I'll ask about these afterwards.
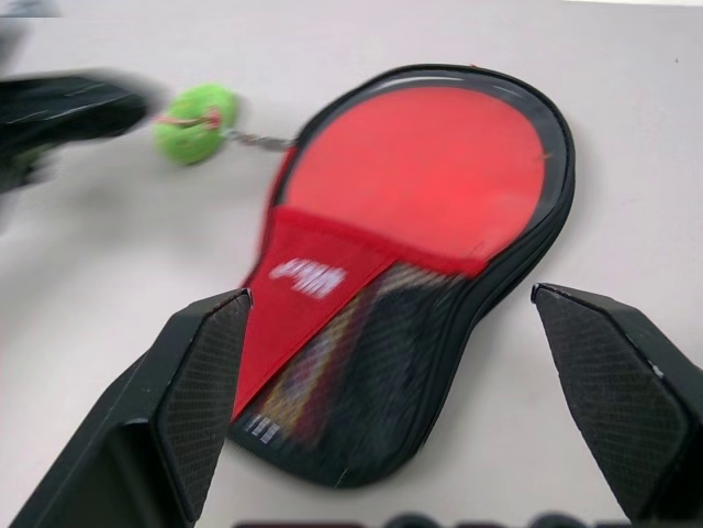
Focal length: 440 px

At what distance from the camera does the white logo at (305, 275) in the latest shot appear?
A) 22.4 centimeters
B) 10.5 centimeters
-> A
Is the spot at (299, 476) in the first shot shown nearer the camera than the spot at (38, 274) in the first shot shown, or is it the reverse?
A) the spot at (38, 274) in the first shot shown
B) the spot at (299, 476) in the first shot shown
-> B
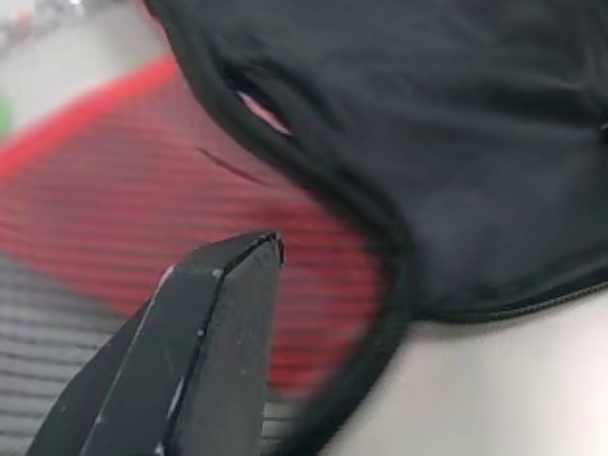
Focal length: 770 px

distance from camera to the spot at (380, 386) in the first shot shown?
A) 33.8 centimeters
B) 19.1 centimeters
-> B
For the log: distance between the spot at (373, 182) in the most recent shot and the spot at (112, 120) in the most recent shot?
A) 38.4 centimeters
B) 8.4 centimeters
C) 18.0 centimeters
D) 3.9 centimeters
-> B
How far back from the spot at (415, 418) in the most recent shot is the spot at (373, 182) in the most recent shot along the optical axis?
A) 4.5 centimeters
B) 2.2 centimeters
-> A
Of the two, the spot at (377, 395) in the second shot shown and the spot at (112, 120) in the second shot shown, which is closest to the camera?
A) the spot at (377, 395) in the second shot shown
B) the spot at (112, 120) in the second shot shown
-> A
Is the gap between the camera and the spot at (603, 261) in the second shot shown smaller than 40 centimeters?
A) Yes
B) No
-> A
